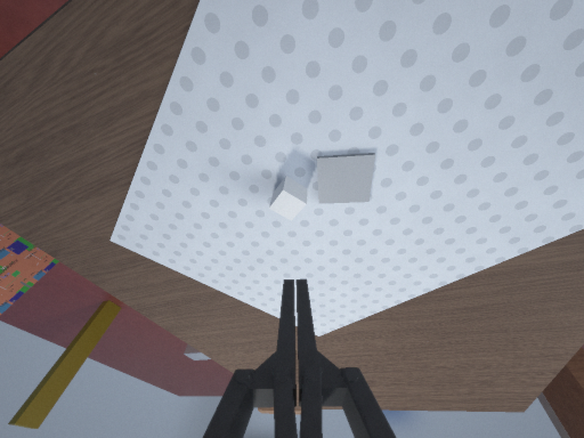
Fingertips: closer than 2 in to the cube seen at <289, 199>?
no
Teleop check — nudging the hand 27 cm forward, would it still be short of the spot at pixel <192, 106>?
no
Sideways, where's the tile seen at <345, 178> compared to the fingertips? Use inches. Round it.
2 in to the right
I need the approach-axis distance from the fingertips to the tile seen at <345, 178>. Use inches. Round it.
5 in
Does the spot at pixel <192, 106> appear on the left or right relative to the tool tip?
left
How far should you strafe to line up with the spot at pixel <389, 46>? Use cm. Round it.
7 cm to the right
